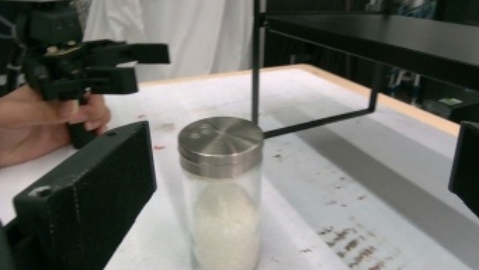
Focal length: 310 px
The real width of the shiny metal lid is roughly 4.4 centimetres.
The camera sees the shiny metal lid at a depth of 16.8 centimetres.
